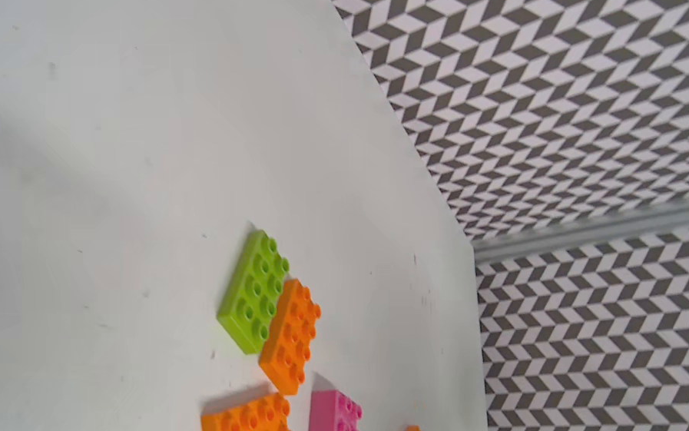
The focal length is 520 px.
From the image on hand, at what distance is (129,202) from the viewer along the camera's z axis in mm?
209

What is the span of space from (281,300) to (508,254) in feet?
2.289

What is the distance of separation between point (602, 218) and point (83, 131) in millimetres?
834

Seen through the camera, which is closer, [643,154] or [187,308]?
[187,308]

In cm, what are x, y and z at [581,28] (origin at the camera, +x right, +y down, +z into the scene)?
(22.5, -17.1, 59.5)

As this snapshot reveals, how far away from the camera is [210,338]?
0.750 feet

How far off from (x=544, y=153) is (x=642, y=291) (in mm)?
269

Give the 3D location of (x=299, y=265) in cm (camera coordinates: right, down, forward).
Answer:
(-2.8, 2.9, 30.7)

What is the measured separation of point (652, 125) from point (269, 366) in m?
0.634

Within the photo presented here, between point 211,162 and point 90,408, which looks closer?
point 90,408

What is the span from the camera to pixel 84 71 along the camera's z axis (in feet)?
0.679

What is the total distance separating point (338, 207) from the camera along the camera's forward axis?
1.209 ft

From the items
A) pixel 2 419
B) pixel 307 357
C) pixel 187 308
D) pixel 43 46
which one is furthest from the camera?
pixel 307 357

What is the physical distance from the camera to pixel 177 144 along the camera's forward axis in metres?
0.245

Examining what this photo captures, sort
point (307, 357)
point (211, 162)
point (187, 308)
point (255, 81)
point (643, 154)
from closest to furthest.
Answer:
point (187, 308)
point (211, 162)
point (307, 357)
point (255, 81)
point (643, 154)

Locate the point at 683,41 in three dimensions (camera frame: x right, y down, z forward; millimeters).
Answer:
(323, -159, 614)

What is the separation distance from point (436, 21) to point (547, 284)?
495mm

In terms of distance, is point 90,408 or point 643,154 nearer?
point 90,408

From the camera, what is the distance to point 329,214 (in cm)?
35.5

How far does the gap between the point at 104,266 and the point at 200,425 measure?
0.077 meters

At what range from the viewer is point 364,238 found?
39.4cm

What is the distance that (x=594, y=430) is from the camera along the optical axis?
83.7 centimetres

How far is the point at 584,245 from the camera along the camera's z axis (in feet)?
2.946
